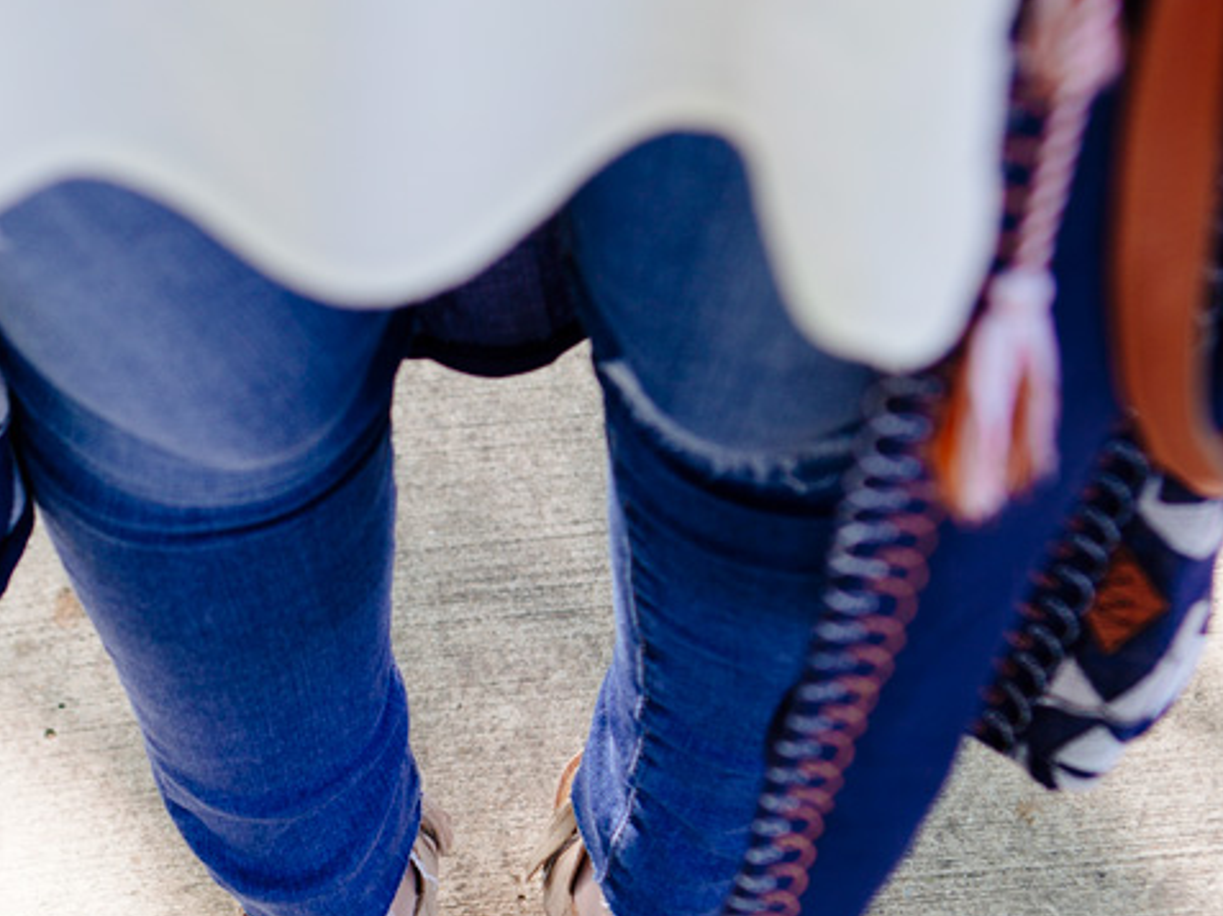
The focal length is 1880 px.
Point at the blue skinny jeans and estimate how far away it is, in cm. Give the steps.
Position in the image: (293, 529)
Edges: (32, 468), (816, 599)
Apparent span = √((816 − 32)² + (599 − 468)²) = 795 px
Physical span ≈ 24.1 cm
Distance = focal length × physical span / apparent span = 1880 × 24.1 / 795 = 57.0 cm
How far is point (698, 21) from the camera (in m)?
0.390
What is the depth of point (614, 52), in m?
0.390
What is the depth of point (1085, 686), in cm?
61.2
